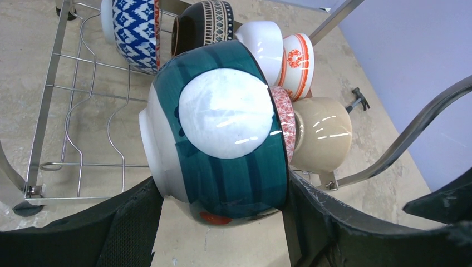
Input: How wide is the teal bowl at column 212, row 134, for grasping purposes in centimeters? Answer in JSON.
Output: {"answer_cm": 6.3}
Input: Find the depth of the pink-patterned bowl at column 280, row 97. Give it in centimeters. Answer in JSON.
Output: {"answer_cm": 27.4}
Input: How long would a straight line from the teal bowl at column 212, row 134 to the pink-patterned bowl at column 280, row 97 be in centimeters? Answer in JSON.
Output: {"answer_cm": 18.9}
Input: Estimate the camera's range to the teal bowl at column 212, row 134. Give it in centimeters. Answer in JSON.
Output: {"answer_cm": 10.0}
